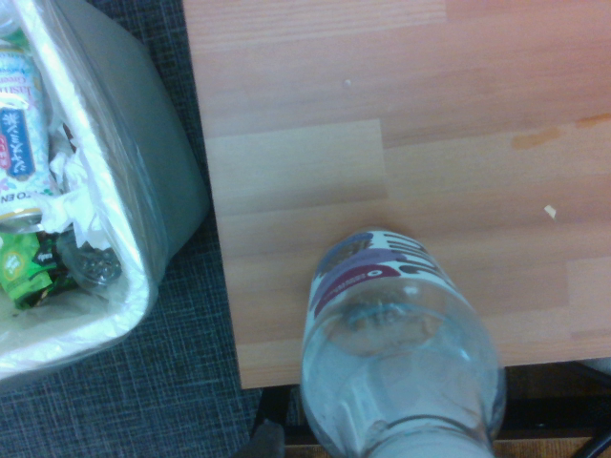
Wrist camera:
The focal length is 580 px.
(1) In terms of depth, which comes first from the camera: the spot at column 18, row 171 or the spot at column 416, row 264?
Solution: The spot at column 416, row 264
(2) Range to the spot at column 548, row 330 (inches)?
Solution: Approximately 12.4 in
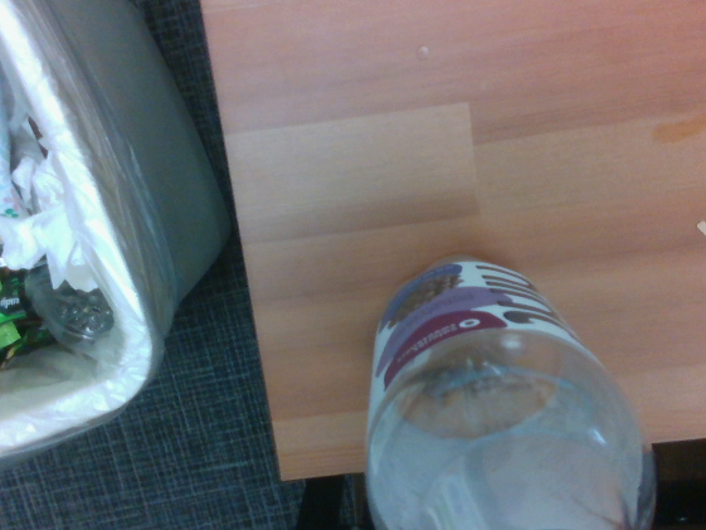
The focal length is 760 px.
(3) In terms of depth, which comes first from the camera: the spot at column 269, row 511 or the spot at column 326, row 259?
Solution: The spot at column 326, row 259
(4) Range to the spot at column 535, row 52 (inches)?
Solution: Approximately 11.1 in
